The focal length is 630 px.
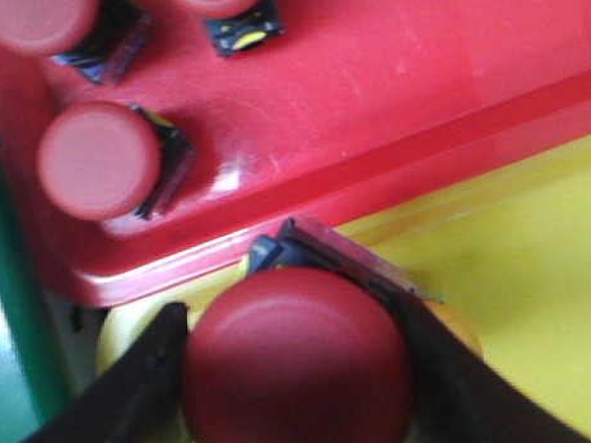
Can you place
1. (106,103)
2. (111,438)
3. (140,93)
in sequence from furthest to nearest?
(140,93) > (106,103) > (111,438)

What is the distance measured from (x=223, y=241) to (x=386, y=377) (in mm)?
160

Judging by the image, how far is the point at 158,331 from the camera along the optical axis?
0.100m

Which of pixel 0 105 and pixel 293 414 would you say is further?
pixel 0 105

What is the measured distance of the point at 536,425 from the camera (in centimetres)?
7.4

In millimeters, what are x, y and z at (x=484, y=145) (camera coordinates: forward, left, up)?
(246, -74, 30)

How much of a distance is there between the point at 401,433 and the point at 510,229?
20.1cm

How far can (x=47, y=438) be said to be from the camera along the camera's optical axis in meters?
0.074

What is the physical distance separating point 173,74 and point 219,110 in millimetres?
26

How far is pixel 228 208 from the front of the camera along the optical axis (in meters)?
0.268

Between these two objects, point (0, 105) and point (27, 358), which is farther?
point (0, 105)

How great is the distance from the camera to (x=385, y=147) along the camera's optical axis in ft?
0.885

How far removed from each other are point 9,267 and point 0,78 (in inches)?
3.21

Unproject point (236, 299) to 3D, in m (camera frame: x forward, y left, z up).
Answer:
(0.095, 0.009, -0.012)

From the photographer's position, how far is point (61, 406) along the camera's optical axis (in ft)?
0.711

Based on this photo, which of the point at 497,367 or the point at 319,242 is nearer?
the point at 319,242

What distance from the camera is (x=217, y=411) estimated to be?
92 millimetres

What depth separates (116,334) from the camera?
0.248m

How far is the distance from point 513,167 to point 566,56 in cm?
6.5

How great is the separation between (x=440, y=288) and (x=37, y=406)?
0.541 feet

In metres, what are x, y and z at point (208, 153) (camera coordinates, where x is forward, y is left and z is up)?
(0.271, 0.038, 0.030)

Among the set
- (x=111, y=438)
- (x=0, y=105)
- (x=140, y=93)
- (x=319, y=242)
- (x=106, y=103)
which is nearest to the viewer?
(x=111, y=438)

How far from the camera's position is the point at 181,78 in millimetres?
271
